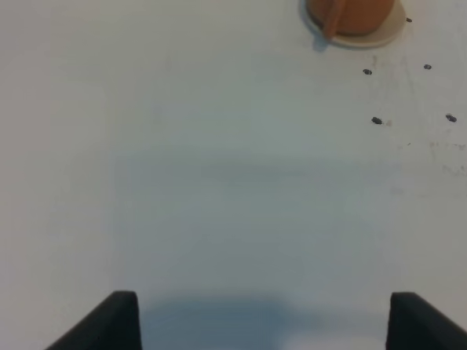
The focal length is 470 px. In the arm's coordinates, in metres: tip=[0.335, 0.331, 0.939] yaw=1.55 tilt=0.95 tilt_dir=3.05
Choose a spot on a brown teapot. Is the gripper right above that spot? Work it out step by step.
Brown teapot: at (346, 17)
Where the gripper would land: below the picture
Gap right in the picture ≈ 0.103 m
Gap up in the picture ≈ 0.340 m
Picture right, in the arm's axes = (cos(yaw), sin(yaw)) = (cos(1.55), sin(1.55)) = (0.021, 1.000)
Picture up, in the arm's axes = (-sin(yaw), cos(yaw)) = (-1.000, 0.021)
Move = gap right · picture right + gap up · picture up = 0.103 · (0.021, 1.000) + 0.340 · (-1.000, 0.021) = (-0.338, 0.110) m
Goal = tip + move = (0.335, 0.331) + (-0.338, 0.110) = (-0.003, 0.441) m
Length of the move = √((-0.338)² + 0.110²) = 0.355 m
Lined up (within 0.02 m)? 0.355 ≥ 0.02, so no
